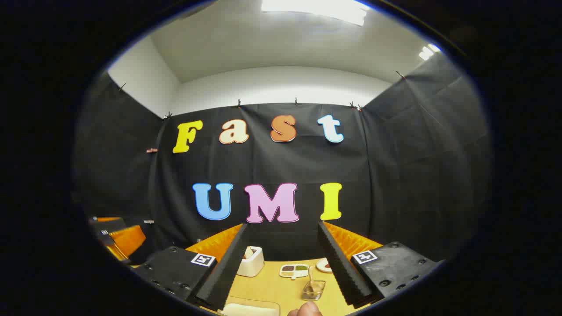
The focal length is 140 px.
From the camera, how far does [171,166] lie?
35.10 inches

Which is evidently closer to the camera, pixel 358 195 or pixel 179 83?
pixel 358 195

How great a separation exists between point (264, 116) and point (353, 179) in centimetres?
88.9

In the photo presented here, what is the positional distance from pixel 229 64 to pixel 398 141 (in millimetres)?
2267

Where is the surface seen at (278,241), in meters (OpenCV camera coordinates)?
(-0.025, 0.602, 0.788)

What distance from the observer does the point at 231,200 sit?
2.851 ft

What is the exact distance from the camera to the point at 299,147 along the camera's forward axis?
1007mm

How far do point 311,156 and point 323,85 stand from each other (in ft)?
3.723

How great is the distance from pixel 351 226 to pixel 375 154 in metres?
0.655

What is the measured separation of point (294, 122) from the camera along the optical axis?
1083mm

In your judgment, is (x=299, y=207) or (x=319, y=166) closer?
(x=299, y=207)

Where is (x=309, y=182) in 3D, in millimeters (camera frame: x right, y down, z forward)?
(185, 164, 922)

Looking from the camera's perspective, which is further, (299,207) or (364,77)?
(364,77)

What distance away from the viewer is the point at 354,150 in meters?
1.007

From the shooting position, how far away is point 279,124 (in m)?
1.075

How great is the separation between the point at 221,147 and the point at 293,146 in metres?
0.540

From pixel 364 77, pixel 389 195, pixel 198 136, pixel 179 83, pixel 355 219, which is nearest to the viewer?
pixel 389 195

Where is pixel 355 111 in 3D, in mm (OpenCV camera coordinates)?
(713, -543, 1140)

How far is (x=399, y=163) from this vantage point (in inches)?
28.43

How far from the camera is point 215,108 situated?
1078 mm

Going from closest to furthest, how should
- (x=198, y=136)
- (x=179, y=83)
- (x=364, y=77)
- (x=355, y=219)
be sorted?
(x=355, y=219), (x=198, y=136), (x=179, y=83), (x=364, y=77)

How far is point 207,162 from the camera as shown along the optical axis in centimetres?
94.0

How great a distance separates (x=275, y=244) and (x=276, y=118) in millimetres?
1067
